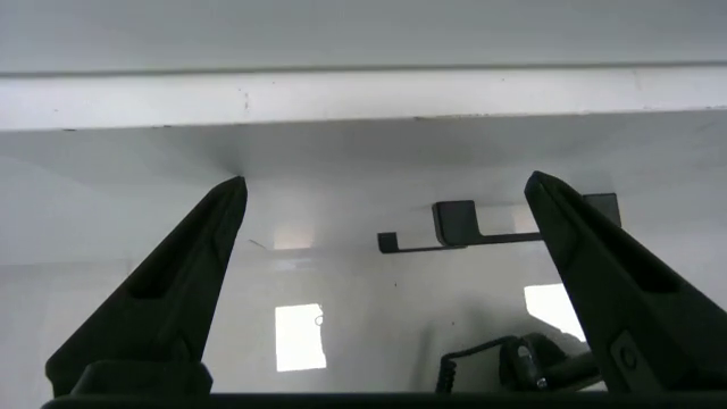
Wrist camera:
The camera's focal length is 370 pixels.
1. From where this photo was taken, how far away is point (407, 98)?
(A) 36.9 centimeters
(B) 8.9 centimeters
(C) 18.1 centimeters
(B)
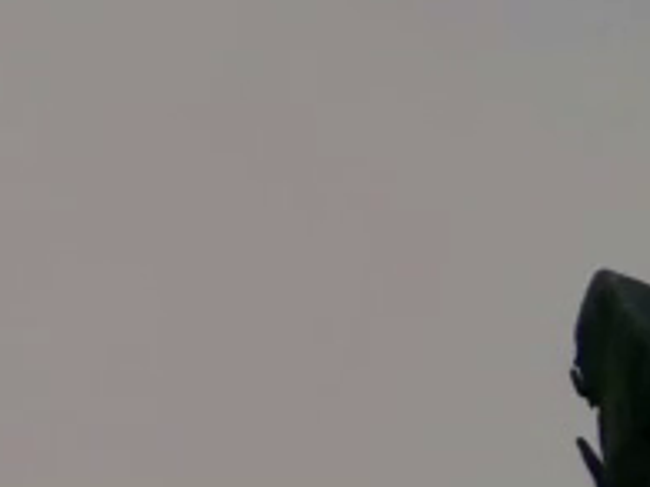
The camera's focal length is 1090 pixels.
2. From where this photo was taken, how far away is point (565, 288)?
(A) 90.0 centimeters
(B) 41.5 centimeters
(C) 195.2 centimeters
(B)
